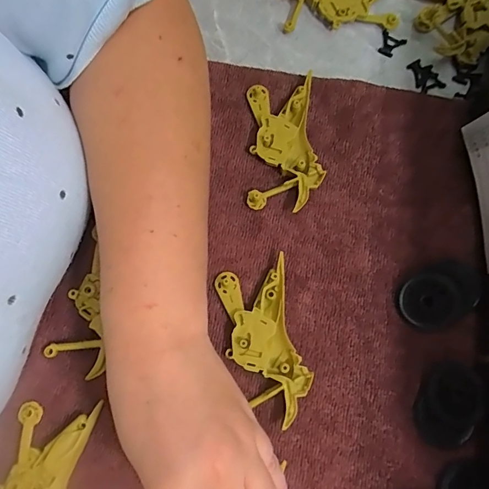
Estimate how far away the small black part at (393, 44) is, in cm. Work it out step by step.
Edges: (382, 30), (406, 43)
Real size ~ 2.2 cm
Size in the image = sqrt((406 - 382)**2 + (43 - 30)**2) = 27 px
Focal length ~ 410 px
Distance from the camera = focal length * real size / size in the image = 410 * 2.2 / 27 = 33.4 cm
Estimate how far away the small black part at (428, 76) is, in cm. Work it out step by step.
Edges: (418, 59), (439, 88)
Real size ~ 2.9 cm
Size in the image = sqrt((439 - 418)**2 + (88 - 59)**2) = 36 px
Distance from the camera = focal length * real size / size in the image = 410 * 2.9 / 36 = 33.0 cm
